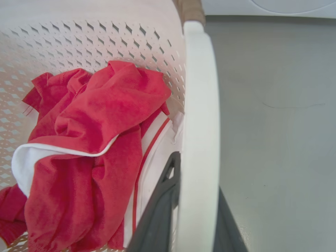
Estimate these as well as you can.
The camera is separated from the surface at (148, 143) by 16.8cm.
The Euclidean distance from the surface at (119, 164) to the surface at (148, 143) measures 3.4cm.
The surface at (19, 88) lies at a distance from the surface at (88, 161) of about 17.0cm.
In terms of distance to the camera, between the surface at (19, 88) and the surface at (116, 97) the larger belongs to the surface at (19, 88).
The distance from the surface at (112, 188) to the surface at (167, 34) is 13.0cm.
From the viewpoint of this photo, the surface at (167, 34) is 13.6cm away.
